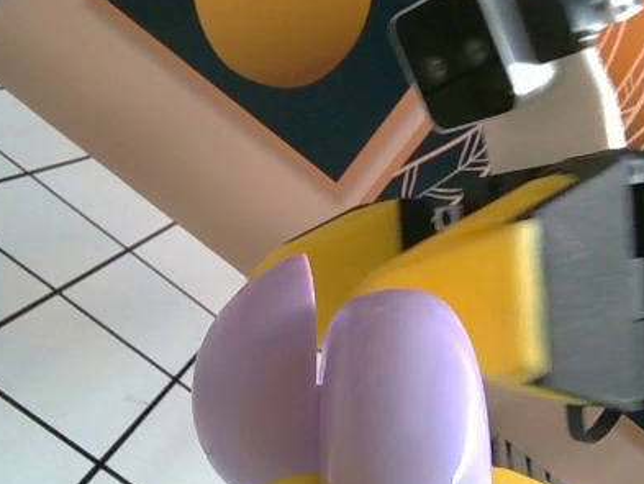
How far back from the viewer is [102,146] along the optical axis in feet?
2.361

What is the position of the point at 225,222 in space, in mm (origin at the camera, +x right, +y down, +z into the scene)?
(-102, -20, 714)

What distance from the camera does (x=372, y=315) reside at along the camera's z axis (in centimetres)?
8.3

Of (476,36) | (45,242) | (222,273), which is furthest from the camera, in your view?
(222,273)

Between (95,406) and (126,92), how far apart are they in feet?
1.302

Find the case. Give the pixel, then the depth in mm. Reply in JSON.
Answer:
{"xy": [405, 433], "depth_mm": 72}

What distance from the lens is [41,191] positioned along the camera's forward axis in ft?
1.799

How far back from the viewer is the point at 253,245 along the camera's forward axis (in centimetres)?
71.5

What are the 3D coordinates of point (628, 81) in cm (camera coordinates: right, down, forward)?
(28.9, -15.2, 58.9)

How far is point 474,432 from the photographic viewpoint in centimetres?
7.4

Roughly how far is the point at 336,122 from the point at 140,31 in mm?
217

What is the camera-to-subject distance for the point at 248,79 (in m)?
0.673

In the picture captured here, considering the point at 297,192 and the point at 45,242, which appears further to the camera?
the point at 297,192

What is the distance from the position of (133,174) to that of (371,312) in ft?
2.211

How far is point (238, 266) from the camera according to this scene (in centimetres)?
72.7

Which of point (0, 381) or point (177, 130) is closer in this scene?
point (0, 381)

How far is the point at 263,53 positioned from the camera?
26.09 inches

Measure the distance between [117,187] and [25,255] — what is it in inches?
6.51
